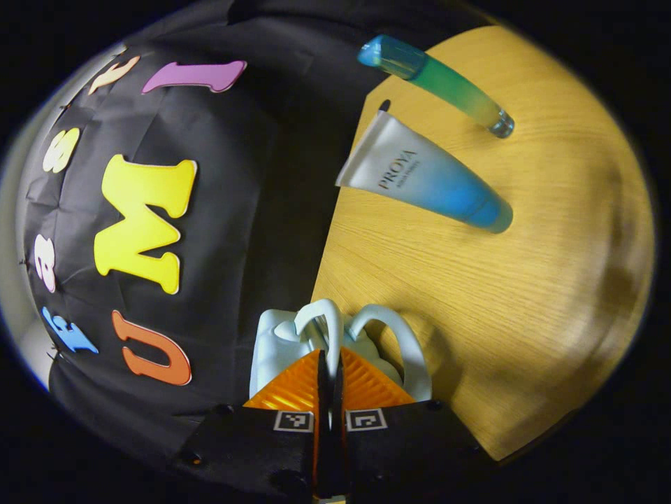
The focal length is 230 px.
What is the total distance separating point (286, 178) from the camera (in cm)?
44.2

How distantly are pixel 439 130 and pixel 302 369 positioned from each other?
1.049ft

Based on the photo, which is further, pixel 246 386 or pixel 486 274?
pixel 246 386

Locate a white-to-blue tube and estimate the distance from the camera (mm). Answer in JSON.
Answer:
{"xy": [431, 185], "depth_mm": 100}

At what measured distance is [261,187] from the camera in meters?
0.428

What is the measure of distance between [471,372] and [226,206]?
19.17 inches

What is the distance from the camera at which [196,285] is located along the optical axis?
1.401 feet

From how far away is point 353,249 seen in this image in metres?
0.374

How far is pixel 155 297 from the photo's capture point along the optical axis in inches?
15.89

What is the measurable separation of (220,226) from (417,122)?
427mm

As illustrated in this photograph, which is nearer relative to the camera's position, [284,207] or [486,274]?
[486,274]

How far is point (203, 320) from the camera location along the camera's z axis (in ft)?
1.465

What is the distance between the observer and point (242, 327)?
0.475 meters

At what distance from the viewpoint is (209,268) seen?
428 mm

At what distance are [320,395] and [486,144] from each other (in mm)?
261

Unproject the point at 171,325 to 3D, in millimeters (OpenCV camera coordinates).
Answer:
(-413, 208, 425)

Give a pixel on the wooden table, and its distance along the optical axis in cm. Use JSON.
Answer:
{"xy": [514, 294], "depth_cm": 11.7}

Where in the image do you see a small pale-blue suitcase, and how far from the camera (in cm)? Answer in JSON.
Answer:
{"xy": [278, 342], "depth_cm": 18.0}

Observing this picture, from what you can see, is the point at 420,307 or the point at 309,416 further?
the point at 420,307

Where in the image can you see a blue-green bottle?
(444, 84)

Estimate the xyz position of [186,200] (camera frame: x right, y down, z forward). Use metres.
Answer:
(-0.311, -0.125, 0.385)
